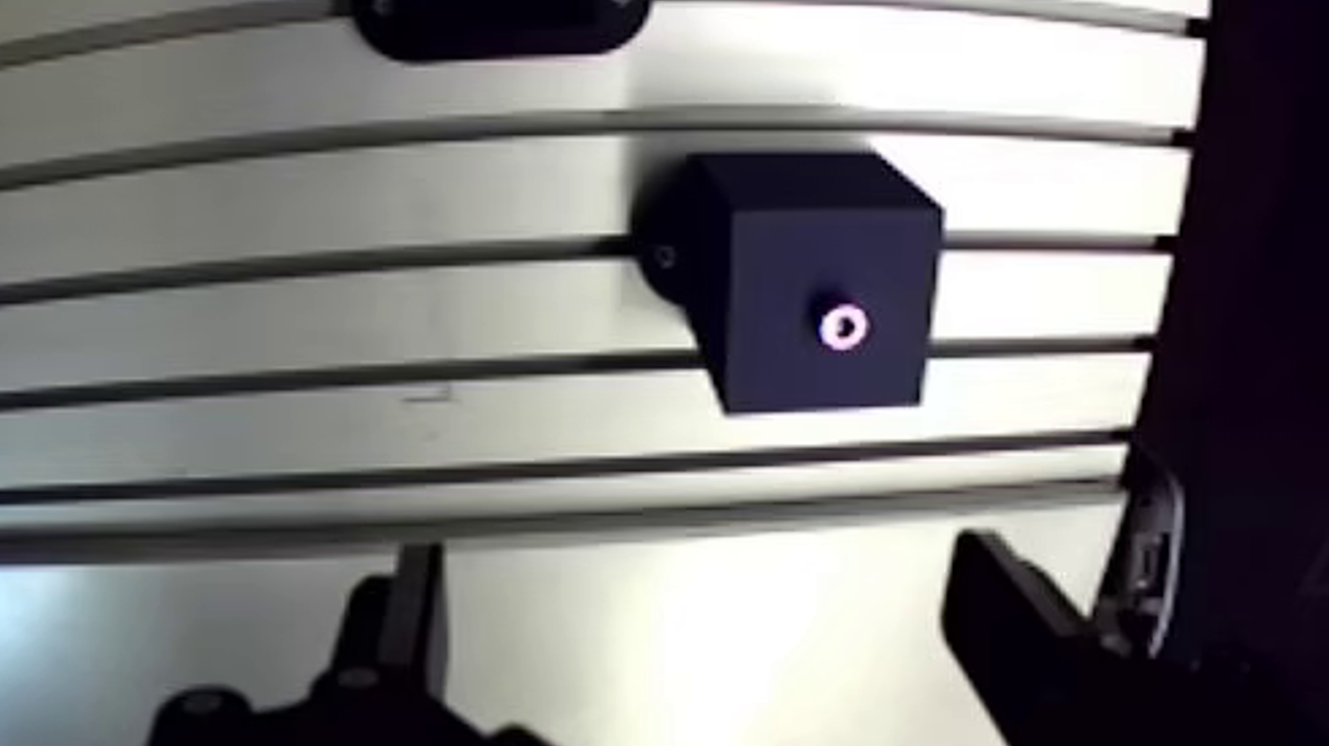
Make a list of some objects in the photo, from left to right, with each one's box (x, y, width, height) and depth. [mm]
1. black box: [635, 152, 309, 260]; 330 mm
2. small pink ring: [819, 304, 52, 49]; 336 mm

